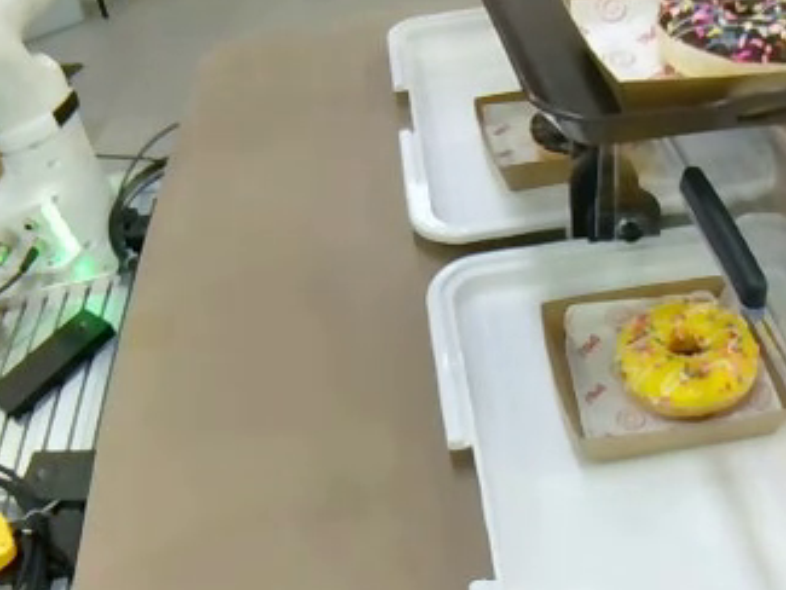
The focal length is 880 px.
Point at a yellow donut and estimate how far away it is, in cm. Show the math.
Position in the image: (685, 354)
Opposite edges: (617, 359), (758, 359)
Span in the image = 758 - 617 = 141 px
Actual span: about 9.1 cm
Distance = focal length * actual span / span in the image = 880 * 9.1 / 141 = 56.8 cm
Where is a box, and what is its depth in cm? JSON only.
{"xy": [724, 429], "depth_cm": 53.1}
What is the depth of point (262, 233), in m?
0.743
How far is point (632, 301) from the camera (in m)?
0.605
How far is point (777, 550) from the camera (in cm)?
48.5
